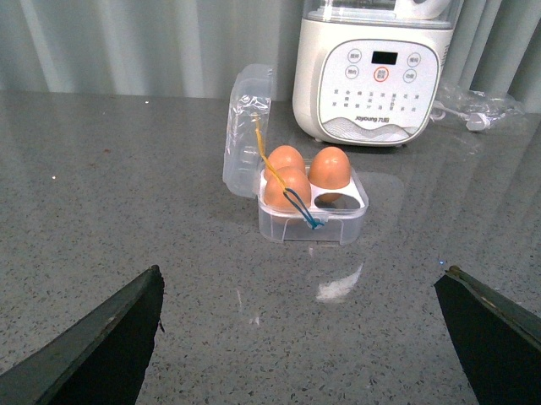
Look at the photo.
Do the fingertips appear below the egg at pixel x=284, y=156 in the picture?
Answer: Yes.
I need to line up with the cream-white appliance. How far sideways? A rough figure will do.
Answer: It's 0.12 metres right.
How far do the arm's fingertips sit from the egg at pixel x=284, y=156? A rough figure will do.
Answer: Looks like 0.24 metres.
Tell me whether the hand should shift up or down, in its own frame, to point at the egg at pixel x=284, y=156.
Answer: Move down.
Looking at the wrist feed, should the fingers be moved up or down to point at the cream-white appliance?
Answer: Nudge it up.
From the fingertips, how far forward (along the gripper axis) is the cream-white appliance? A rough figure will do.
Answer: Close to 0.38 metres.
